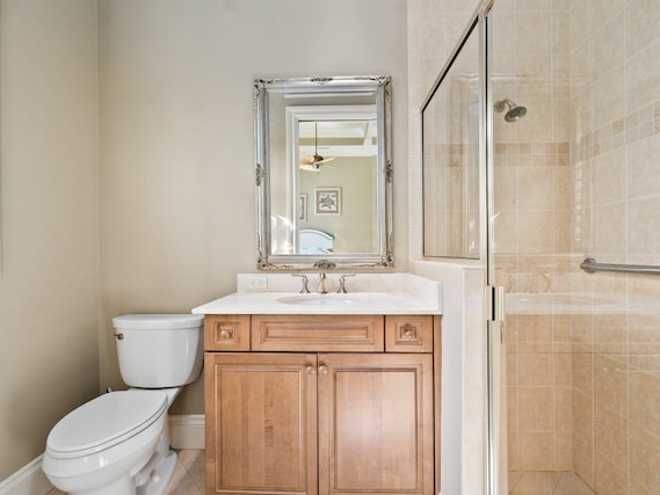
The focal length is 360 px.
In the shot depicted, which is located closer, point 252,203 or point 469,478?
point 469,478

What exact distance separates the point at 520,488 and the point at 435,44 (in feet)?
6.73

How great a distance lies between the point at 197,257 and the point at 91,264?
587 millimetres

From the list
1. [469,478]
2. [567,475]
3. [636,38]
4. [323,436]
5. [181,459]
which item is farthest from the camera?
[181,459]

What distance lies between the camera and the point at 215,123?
203 cm

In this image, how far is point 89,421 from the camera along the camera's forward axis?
4.50 ft

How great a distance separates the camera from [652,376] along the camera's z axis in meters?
0.63

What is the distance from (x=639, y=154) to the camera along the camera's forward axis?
633 mm

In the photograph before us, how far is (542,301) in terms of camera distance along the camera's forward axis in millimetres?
887

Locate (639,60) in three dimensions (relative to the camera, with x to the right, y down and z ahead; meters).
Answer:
(0.54, -0.33, 0.63)

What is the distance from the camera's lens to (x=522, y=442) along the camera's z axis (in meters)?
0.96

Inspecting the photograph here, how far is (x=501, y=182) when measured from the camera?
1.06 metres

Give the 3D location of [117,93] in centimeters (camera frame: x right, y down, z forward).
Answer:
(-122, -89, 205)

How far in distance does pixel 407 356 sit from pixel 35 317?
1.68 m

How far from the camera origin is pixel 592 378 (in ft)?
2.40

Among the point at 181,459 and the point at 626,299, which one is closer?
the point at 626,299

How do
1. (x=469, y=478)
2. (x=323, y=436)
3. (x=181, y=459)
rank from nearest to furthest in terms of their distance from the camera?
(x=469, y=478) → (x=323, y=436) → (x=181, y=459)

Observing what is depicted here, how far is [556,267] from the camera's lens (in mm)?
827

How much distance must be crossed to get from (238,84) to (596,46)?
69.6 inches

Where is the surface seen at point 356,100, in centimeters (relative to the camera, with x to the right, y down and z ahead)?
(15, -82, 200)

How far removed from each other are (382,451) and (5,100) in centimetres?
215

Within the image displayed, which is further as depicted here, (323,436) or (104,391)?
(104,391)

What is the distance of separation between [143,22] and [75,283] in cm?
151
